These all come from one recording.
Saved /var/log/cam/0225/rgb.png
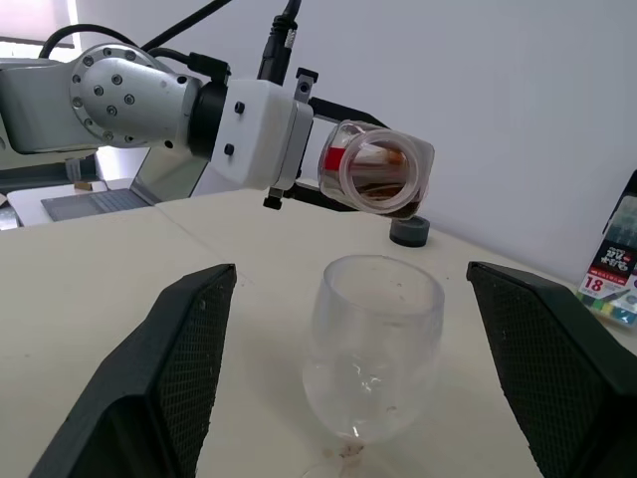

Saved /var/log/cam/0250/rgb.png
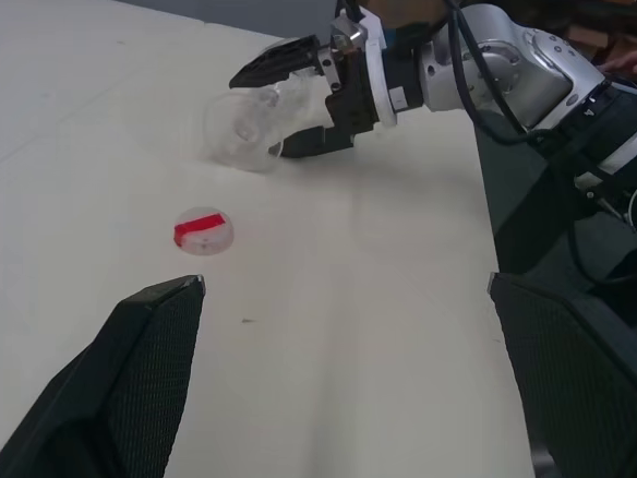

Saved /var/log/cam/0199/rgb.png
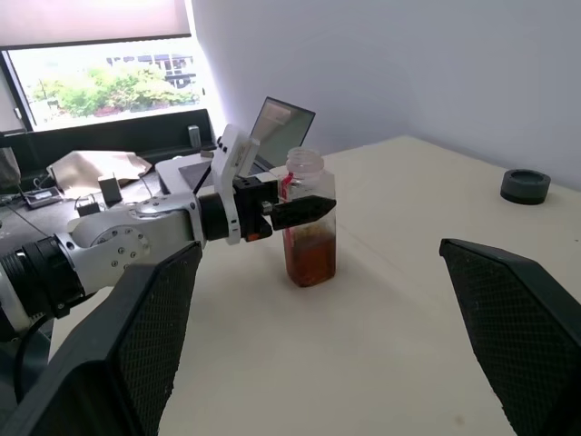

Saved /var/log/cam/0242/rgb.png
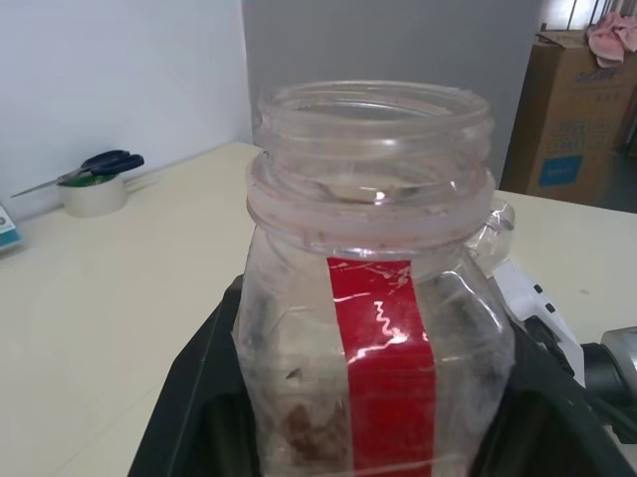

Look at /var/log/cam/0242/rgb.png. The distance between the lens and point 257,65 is 83.7 centimeters.
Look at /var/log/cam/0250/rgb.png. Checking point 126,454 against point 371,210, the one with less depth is point 126,454.
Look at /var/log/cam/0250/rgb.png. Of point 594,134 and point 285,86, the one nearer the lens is point 594,134.
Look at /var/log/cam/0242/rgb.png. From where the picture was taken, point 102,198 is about 54.4 centimeters away.
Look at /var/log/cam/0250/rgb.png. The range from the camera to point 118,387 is 6.2 centimeters.
